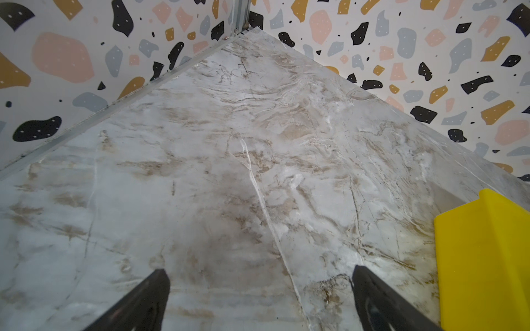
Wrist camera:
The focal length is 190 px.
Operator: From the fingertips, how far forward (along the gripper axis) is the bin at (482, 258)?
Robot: ~82mm.
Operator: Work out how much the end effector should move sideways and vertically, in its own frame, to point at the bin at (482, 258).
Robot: Right: 249mm, down: 83mm.
